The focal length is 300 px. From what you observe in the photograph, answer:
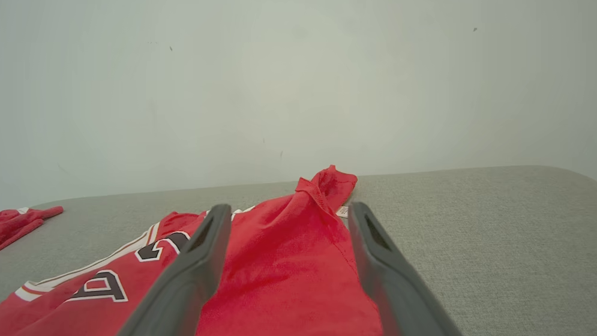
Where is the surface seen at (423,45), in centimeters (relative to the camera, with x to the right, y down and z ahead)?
(22.6, -21.9, 55.1)

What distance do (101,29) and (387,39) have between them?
1.879 ft

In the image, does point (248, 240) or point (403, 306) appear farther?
point (248, 240)

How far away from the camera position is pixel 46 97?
69.6cm

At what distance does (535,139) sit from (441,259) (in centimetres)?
46.7

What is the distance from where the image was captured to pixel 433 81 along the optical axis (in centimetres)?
56.8

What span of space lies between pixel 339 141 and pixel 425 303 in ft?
1.882

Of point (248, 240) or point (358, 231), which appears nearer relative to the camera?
point (358, 231)

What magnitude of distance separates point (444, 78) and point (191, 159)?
55.8cm

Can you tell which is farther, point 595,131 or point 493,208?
point 595,131

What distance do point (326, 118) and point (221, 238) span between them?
0.547 meters

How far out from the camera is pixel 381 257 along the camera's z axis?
85 mm

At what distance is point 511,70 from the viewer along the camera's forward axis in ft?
1.774

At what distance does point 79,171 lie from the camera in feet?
2.472

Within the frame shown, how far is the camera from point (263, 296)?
0.828 ft

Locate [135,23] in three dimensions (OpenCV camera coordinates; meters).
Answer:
(-0.324, -0.288, 0.614)

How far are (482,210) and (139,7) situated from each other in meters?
0.693

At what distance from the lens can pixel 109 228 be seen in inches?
16.64

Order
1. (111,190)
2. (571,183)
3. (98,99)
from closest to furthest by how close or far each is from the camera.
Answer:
(571,183) → (98,99) → (111,190)

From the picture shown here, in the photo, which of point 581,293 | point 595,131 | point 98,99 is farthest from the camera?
point 98,99

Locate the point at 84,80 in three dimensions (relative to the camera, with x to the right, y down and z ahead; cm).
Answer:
(-47.5, -19.5, 66.9)

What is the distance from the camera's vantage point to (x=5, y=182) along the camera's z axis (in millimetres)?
801

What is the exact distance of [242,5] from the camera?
0.576 m
